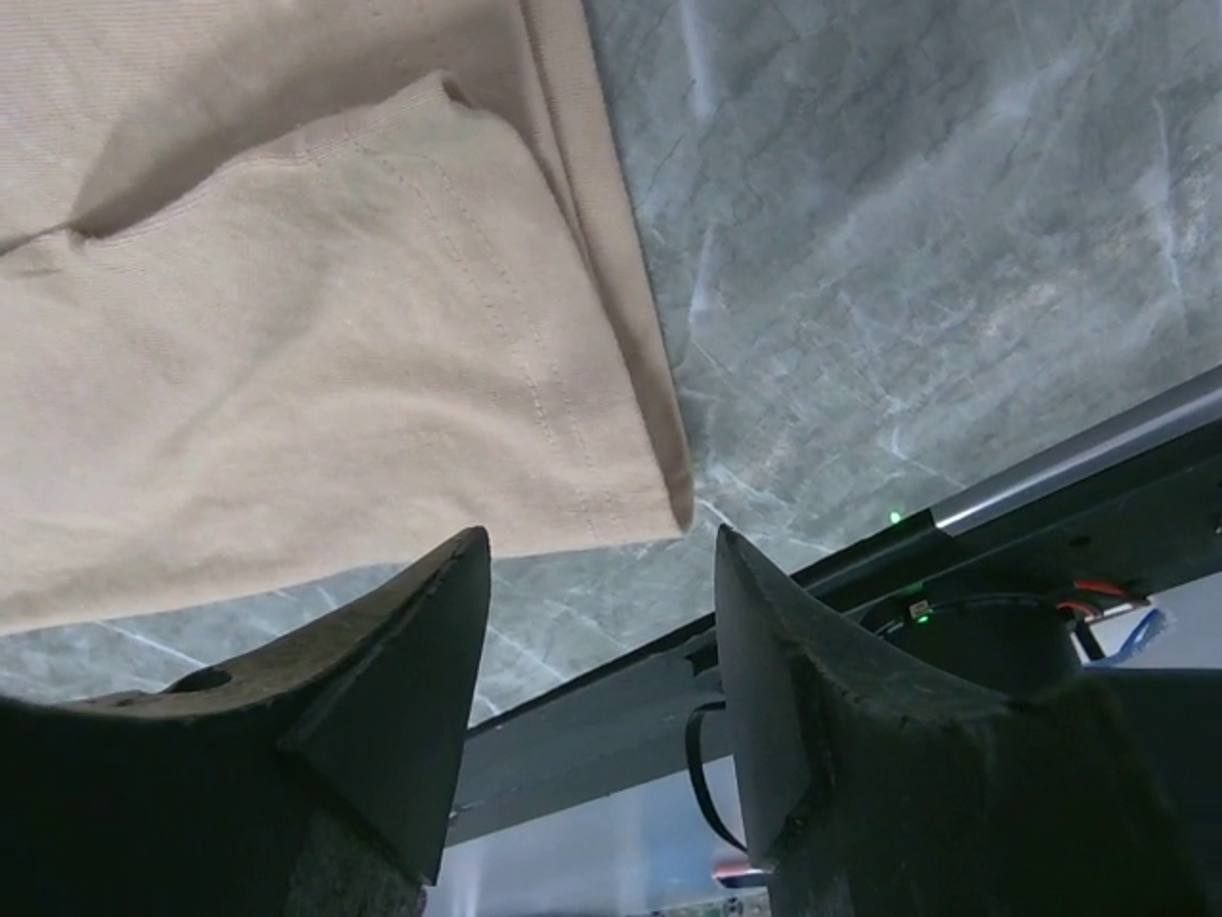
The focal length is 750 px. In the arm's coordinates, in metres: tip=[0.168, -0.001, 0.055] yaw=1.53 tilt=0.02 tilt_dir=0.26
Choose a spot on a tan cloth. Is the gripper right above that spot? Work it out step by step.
Tan cloth: at (316, 314)
Where the gripper would land: (604, 375)
Offset right in the image ≈ -0.063 m
Offset up in the image ≈ 0.020 m
Image right, in the arm's axes = (cos(yaw), sin(yaw)) = (cos(1.53), sin(1.53)) = (0.041, 0.999)
Image up, in the arm's axes = (-sin(yaw), cos(yaw)) = (-0.999, 0.041)
Move = offset right × image right + offset up × image up = -0.063 × (0.041, 0.999) + 0.020 × (-0.999, 0.041) = (-0.023, -0.062) m
Goal = tip + move = (0.168, -0.001) + (-0.023, -0.062) = (0.145, -0.063) m
Distance to move = √((-0.023)² + (-0.062)²) = 0.066 m
Lined up (within 0.02 m)? 0.066 ≥ 0.02, so no
